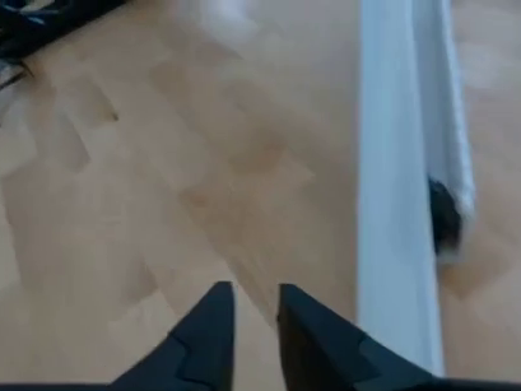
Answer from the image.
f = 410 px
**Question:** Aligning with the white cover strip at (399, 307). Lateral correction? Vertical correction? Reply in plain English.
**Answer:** The alignment correction needed for the white cover strip at (399, 307) in the gripper's own frame is 6.3 cm to the right and 2.9 cm down.

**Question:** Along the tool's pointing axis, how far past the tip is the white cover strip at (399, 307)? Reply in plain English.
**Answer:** The approach depth from the fingertips to the white cover strip at (399, 307) is about 4.5 cm.

